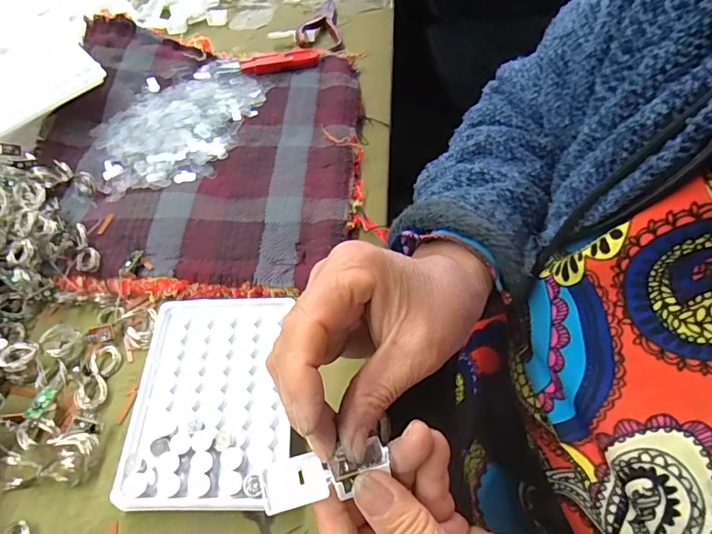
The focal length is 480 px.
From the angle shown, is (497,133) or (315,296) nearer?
(315,296)

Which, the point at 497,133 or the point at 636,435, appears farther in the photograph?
the point at 497,133

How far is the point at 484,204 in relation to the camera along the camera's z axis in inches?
11.29

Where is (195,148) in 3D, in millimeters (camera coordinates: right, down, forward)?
(-146, -108, 425)

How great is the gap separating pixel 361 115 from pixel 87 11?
0.428 meters

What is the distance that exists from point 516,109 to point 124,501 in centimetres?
34.4

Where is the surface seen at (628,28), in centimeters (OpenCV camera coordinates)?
(13.1, -11.6, 24.9)

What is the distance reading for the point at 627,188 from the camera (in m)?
0.226

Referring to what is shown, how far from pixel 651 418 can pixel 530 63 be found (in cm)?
23.9

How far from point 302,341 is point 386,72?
43.9 centimetres

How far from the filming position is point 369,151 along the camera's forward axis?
0.449 meters

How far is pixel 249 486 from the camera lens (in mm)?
247

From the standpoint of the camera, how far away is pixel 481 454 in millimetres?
374

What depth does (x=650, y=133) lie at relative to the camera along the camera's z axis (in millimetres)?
219

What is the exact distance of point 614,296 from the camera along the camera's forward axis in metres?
0.248

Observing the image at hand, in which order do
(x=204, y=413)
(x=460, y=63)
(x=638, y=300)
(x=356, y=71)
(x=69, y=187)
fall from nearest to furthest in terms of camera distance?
1. (x=638, y=300)
2. (x=204, y=413)
3. (x=69, y=187)
4. (x=356, y=71)
5. (x=460, y=63)

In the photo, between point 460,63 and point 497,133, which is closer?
point 497,133

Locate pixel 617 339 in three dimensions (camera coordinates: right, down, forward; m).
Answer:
(0.126, 0.035, 0.248)

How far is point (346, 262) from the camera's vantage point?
0.210m

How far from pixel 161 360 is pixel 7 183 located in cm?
20.9

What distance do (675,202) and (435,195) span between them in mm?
130

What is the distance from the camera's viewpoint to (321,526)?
0.657ft

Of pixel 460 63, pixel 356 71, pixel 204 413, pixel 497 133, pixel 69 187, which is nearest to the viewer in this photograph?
pixel 204 413
